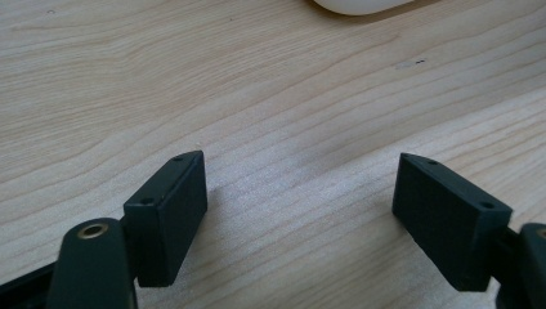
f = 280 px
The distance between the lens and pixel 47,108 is 127 mm.
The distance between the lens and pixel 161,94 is 131 mm.
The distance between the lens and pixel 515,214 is 104 mm.
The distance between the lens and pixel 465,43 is 150 mm.
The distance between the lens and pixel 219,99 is 130 mm.
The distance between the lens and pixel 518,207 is 105 mm.
